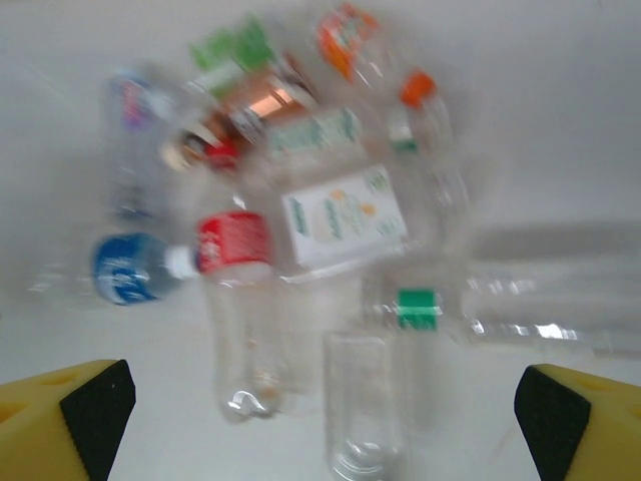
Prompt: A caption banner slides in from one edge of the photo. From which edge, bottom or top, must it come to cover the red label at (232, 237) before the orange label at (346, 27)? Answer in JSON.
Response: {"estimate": "bottom"}

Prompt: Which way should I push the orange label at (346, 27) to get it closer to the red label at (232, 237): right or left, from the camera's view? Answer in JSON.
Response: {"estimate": "left"}

